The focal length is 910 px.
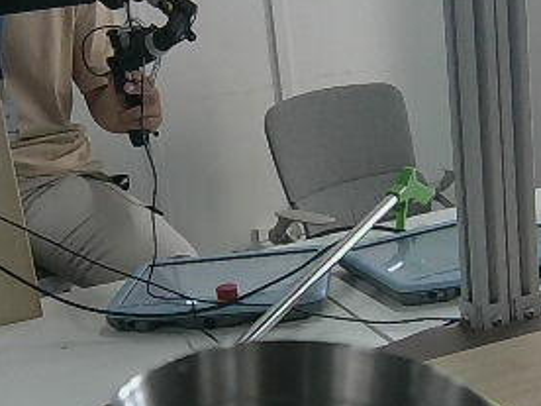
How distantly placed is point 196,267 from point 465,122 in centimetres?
65.5

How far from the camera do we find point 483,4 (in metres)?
0.741

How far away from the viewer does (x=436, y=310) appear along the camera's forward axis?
3.766 ft

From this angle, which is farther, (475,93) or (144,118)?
(144,118)

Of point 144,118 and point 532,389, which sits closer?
point 532,389

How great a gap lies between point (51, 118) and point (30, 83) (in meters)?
0.078

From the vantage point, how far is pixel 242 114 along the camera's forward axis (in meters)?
2.778

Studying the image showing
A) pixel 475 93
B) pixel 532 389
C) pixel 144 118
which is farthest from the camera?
pixel 144 118

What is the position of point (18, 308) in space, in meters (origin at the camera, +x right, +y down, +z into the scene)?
(-0.360, 0.151, 1.281)

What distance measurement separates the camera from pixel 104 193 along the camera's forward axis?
5.402 feet

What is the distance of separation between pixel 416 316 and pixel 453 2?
0.494m

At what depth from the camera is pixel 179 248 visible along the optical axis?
1545 mm

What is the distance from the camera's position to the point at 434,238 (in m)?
1.354

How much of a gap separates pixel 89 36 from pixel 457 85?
3.614 feet

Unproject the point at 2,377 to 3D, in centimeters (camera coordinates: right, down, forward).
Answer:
(-32.8, 21.4, 109.8)

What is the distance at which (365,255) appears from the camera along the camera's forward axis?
130.7 centimetres

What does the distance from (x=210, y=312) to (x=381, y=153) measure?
1386 millimetres

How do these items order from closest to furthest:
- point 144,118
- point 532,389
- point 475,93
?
1. point 532,389
2. point 475,93
3. point 144,118

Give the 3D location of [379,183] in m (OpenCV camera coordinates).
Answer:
(0.287, -0.051, 2.441)

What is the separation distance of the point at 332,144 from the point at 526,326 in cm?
163.0

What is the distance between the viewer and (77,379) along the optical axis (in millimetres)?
1066

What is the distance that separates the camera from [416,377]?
0.259 meters
